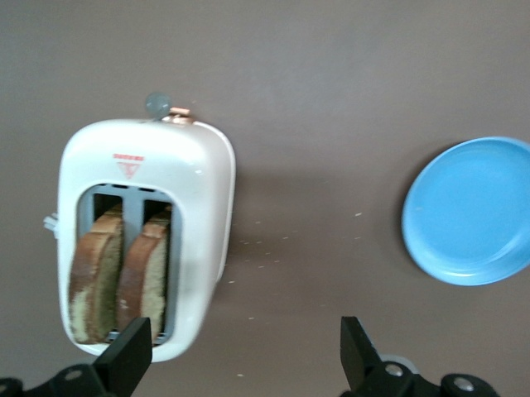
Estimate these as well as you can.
Should the camera swing left or right to bring the cream toaster-like appliance at x=138, y=169 toward the centre of the view?
Left.
Which thirds line could the blue plate at x=466, y=219 reach without crossing the centre of the frame: right or left?
Right.
